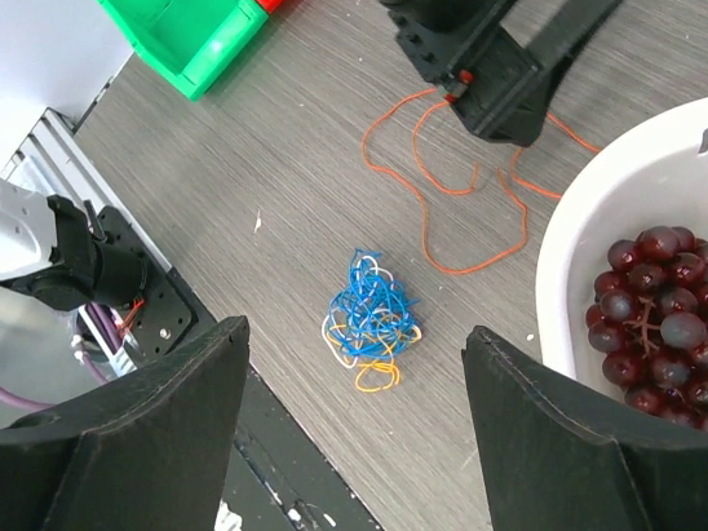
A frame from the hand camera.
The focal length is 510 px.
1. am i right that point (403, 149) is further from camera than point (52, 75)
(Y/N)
N
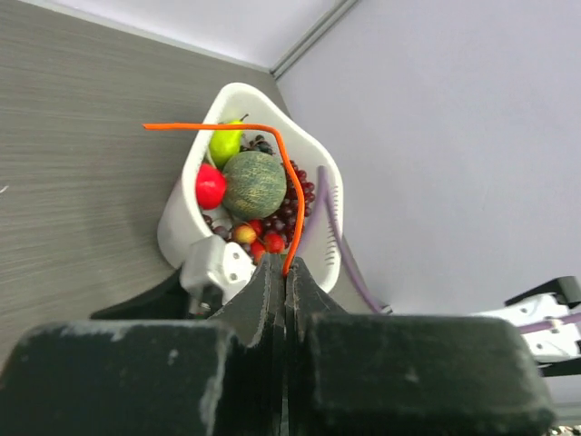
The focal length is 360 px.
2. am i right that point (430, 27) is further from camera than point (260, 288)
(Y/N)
Y
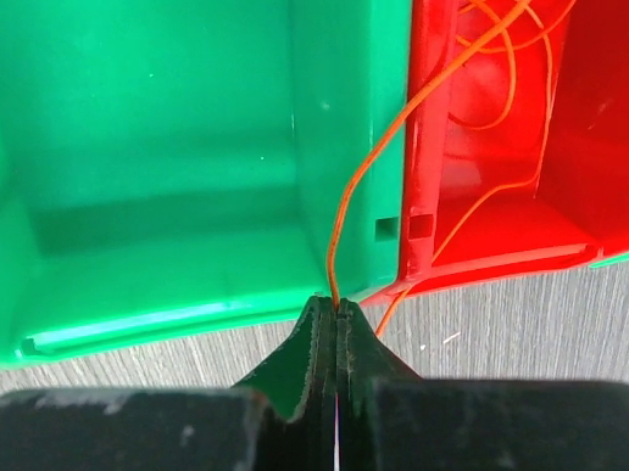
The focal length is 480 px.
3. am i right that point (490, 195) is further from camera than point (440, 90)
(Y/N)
Y
